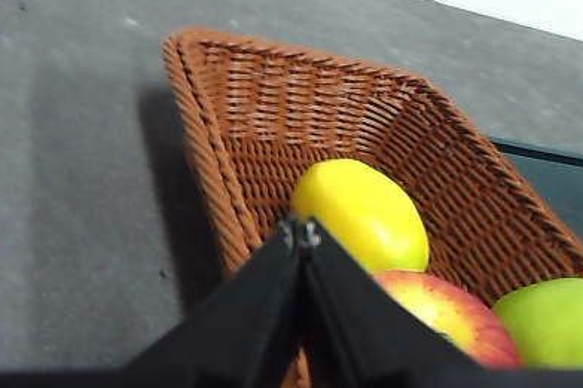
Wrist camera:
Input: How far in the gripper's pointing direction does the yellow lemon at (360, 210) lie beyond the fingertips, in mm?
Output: 161 mm
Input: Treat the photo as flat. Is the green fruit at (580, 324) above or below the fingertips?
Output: below
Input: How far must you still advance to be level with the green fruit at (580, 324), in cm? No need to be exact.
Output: 10 cm
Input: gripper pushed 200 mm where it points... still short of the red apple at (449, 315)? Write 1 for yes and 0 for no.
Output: 0
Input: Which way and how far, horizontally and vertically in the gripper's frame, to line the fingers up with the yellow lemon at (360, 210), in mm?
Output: right: 25 mm; down: 79 mm
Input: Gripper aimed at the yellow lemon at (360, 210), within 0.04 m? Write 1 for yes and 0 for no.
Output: 0
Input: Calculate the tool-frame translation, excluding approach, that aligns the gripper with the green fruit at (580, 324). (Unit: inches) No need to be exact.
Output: right: 4 in; down: 4 in
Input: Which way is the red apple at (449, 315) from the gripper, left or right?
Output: right
